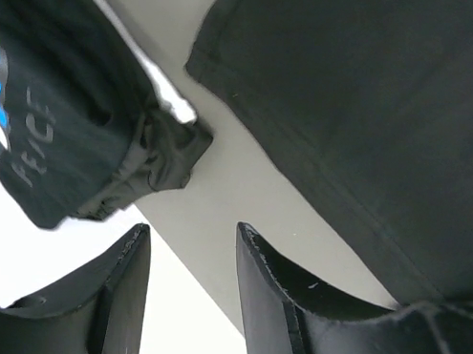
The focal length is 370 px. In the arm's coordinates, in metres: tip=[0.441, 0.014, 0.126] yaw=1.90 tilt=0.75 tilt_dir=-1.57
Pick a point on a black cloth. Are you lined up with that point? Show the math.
Black cloth: pixel (349, 58)
Going straight down, the gripper lands at: (314, 134)
Offset right in the image ≈ 0.009 m
Offset up in the image ≈ 0.045 m
Image right, in the arm's axes = (cos(yaw), sin(yaw)) = (cos(1.90), sin(1.90)) = (-0.323, 0.946)
Image up, in the arm's axes = (-sin(yaw), cos(yaw)) = (-0.946, -0.323)
Move = offset right * image right + offset up * image up = 0.009 * (-0.323, 0.946) + 0.045 * (-0.946, -0.323) = (-0.045, -0.006) m
Target = tip + move = (0.441, 0.014) + (-0.045, -0.006) = (0.396, 0.008) m
Distance to move = sqrt((-0.045)^2 + (-0.006)^2) = 0.045 m
Lined up (within 0.02 m)? 0.045 >= 0.02, so no
